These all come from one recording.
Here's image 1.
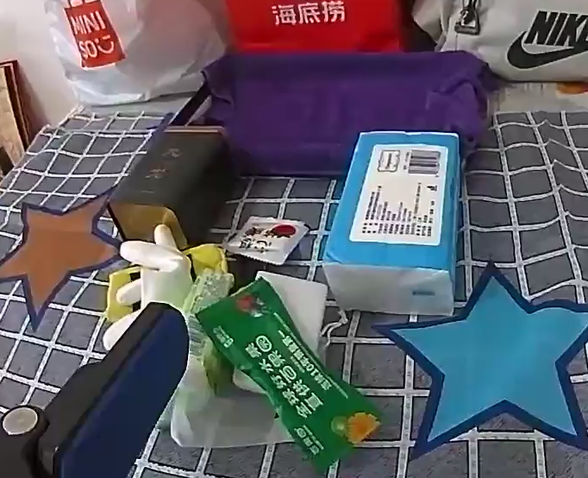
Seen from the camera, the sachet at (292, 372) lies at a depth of 33 centimetres.
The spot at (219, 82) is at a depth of 67 centimetres.
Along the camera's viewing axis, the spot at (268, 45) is 68 centimetres out.
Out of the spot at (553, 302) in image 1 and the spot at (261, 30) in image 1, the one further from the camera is the spot at (261, 30) in image 1.
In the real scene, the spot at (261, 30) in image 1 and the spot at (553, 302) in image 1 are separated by 51 centimetres, point to point.
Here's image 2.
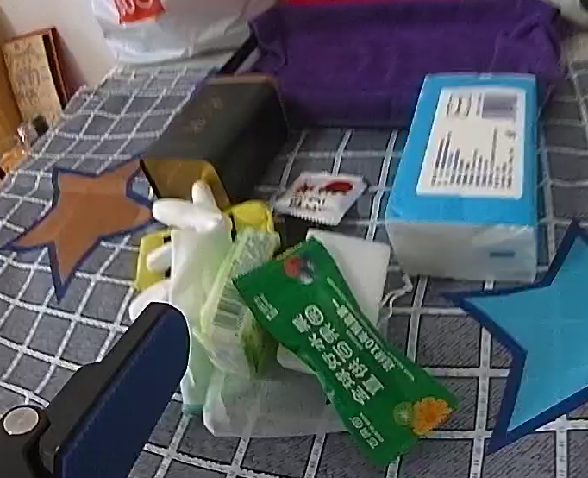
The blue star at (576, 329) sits 27 centimetres from the camera.
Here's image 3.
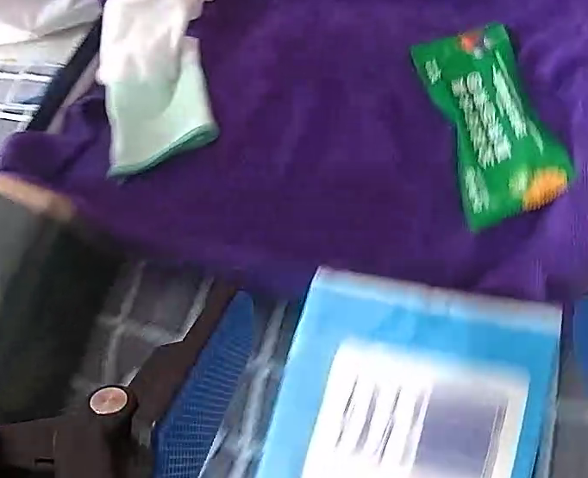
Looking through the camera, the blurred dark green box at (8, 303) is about 23 centimetres away.
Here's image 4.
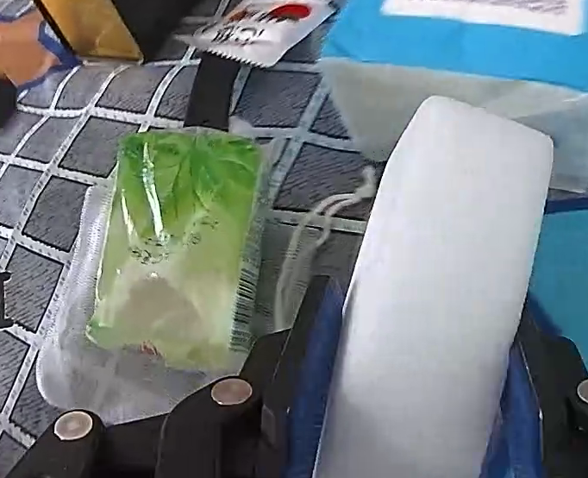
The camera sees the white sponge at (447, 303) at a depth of 10 centimetres.
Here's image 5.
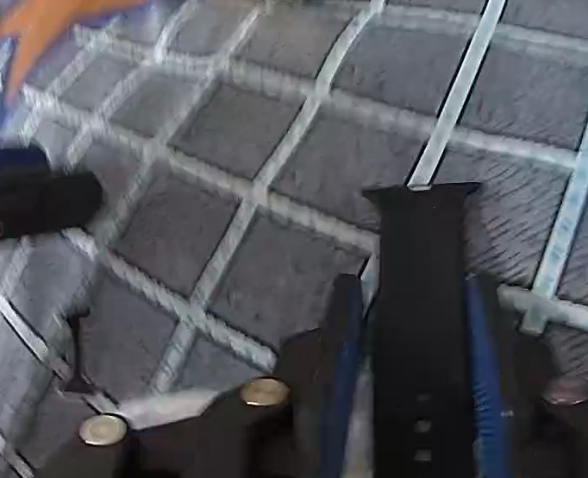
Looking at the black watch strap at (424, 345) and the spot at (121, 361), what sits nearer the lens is the black watch strap at (424, 345).
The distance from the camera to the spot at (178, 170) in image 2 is 41 centimetres.
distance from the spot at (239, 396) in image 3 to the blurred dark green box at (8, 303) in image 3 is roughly 12 centimetres
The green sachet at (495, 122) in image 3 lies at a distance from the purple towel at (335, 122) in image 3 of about 9 centimetres.
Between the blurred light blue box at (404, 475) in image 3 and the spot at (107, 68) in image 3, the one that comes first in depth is the blurred light blue box at (404, 475) in image 3.
